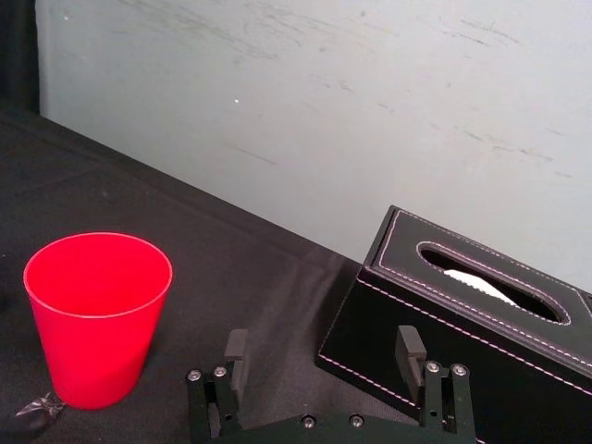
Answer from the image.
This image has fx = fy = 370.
the surface at <426, 339> observed depth - 0.231 m
the black stitched tissue box at <472, 347> observed depth - 0.221 m
the surface at <54, 165> observed depth - 0.394 m
